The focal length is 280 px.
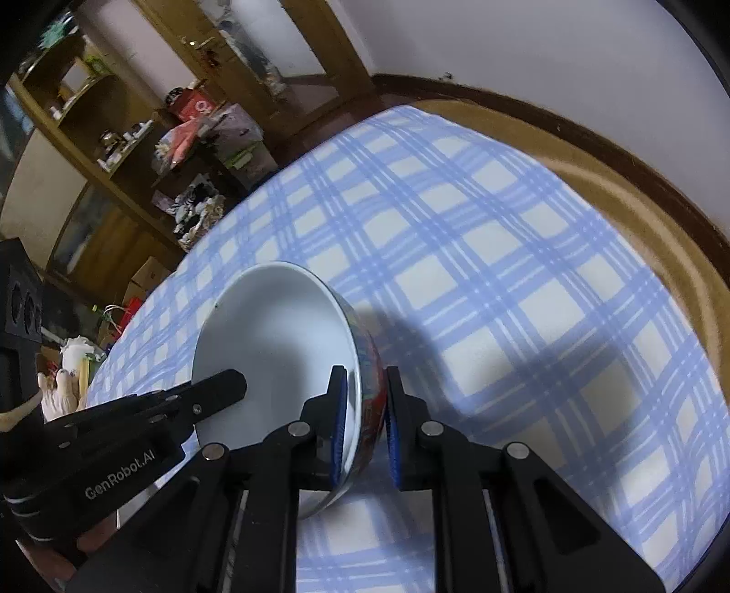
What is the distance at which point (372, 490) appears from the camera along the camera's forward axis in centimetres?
12.2

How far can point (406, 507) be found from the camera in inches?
4.40

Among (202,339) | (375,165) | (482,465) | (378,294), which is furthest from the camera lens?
(375,165)

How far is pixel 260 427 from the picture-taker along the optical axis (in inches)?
5.86

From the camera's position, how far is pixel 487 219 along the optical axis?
173mm

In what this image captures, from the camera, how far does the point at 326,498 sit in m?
0.08

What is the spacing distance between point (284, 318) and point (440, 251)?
0.10 meters

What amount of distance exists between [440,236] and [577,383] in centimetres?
12.4

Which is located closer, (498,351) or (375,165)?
(498,351)

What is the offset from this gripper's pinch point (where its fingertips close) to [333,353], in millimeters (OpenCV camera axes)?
(-17, -10, 14)

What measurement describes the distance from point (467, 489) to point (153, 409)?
0.392ft

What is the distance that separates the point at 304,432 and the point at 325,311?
2.74 inches

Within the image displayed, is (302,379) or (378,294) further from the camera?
(378,294)

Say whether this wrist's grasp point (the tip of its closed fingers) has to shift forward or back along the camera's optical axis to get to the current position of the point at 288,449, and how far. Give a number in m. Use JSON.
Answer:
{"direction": "back", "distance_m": 0.062}

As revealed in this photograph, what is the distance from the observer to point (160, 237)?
109.4cm

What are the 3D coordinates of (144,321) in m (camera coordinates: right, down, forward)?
(-0.347, 0.030, 0.345)

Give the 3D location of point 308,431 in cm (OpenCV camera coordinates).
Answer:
(-1.6, 3.8, 7.5)

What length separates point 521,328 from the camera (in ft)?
0.43

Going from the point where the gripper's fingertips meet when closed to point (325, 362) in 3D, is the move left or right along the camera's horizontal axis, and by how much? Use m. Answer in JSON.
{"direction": "left", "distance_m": 0.021}

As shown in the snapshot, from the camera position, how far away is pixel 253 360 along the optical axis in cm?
15.0

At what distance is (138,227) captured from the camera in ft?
3.33

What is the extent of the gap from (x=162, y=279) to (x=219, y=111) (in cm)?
96.3

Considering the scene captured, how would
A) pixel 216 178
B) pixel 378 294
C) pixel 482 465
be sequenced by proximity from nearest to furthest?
pixel 482 465 → pixel 378 294 → pixel 216 178

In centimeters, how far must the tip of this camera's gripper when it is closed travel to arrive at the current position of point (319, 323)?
3.7

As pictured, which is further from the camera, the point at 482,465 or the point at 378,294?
the point at 378,294

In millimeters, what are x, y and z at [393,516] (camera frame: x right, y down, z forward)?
(15, 108, 111)
